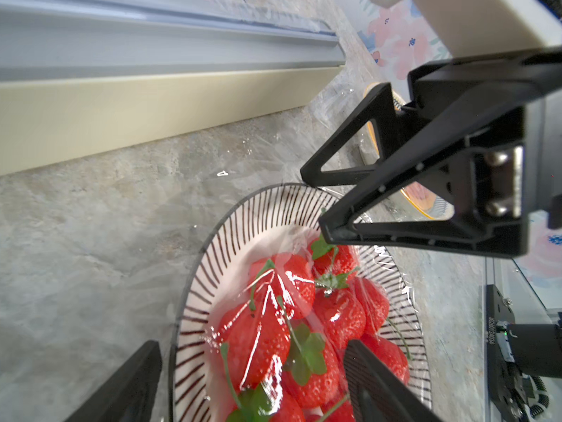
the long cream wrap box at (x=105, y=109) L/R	Left
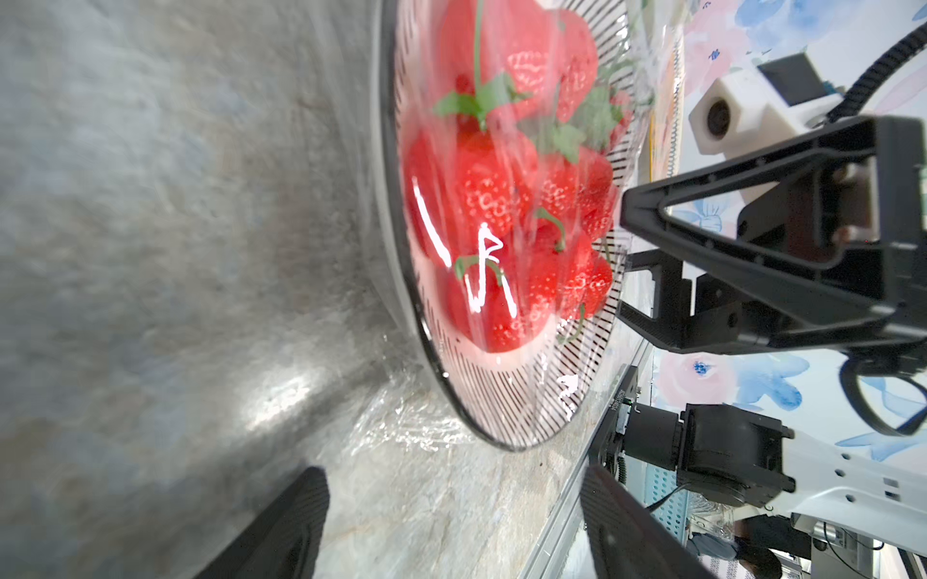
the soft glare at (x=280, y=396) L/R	Left
